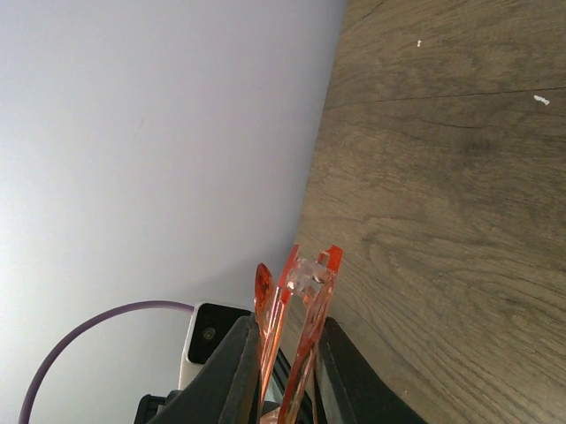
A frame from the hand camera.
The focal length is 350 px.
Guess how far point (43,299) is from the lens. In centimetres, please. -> 60.1
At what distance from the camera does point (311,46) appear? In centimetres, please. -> 65.1
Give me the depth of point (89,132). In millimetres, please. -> 561
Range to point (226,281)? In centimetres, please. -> 71.7
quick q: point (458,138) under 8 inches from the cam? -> no
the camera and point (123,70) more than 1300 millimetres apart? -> no
